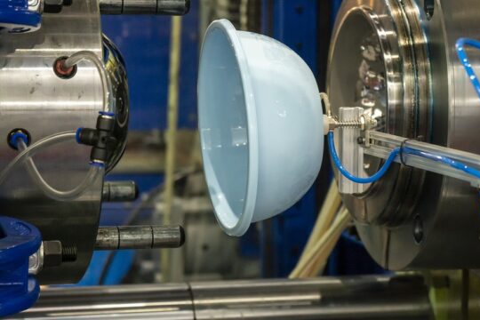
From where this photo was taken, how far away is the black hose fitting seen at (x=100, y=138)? The camera is 155 cm from the black hose fitting seen at (x=100, y=138).
